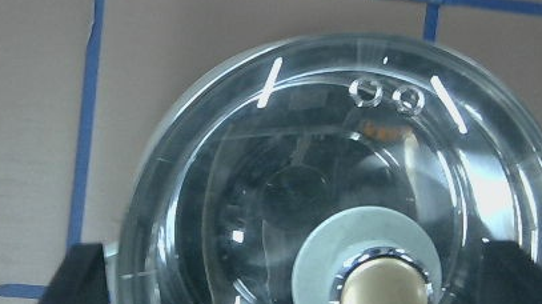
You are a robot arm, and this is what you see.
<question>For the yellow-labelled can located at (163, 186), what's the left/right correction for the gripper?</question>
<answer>no yellow-labelled can in view</answer>
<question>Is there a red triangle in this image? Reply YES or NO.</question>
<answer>NO</answer>
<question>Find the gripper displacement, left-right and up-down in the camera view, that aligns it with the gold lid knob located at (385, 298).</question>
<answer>right by 0.045 meters / down by 0.062 meters</answer>
